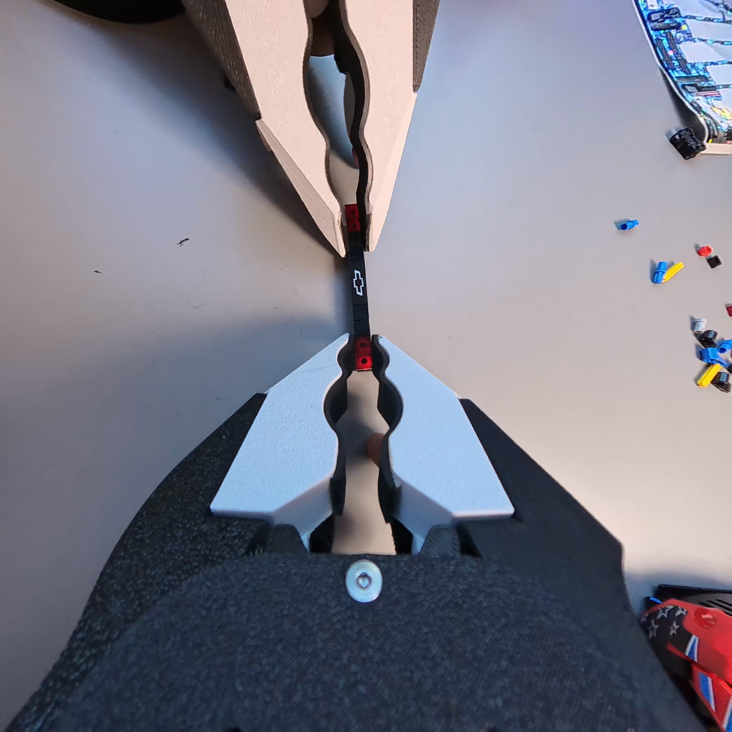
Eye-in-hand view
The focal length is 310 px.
**Question:** What distance separates the point at x=210, y=239 from the camera, in m?
**Answer:** From where the picture was taken, the point at x=210, y=239 is about 0.151 m away.

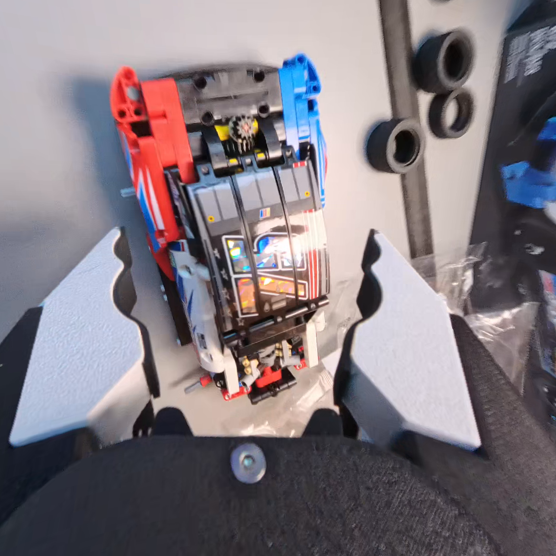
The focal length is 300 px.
**Question:** What distance separates the point at x=239, y=485 from the camera, in m?
**Answer:** From where the picture was taken, the point at x=239, y=485 is about 0.050 m away.

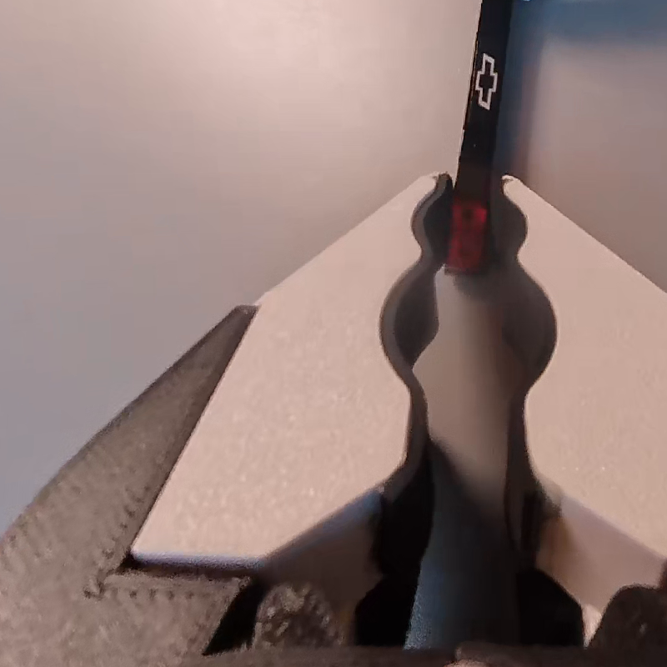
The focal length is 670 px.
**Question:** What distance separates the point at x=497, y=555 from the camera, in m?
**Answer:** From where the picture was taken, the point at x=497, y=555 is about 0.139 m away.

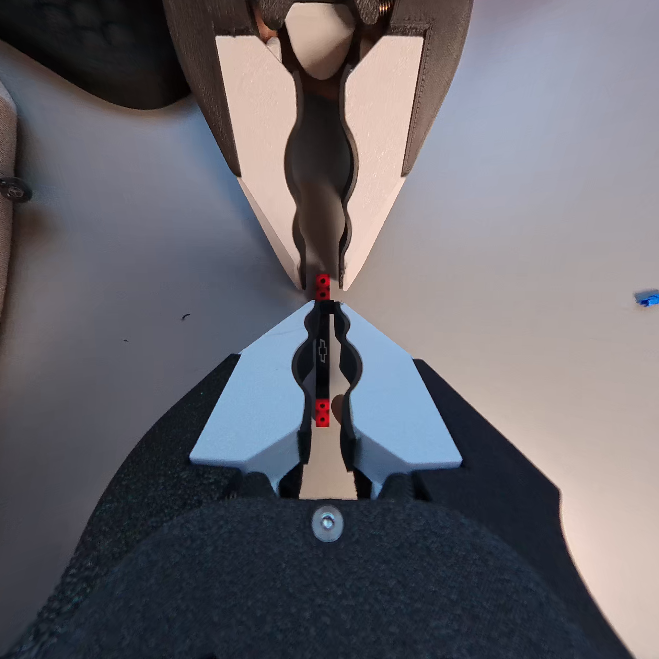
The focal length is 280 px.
**Question:** What distance separates the point at x=407, y=151 from the camera, in m?
**Answer:** From where the picture was taken, the point at x=407, y=151 is about 0.108 m away.

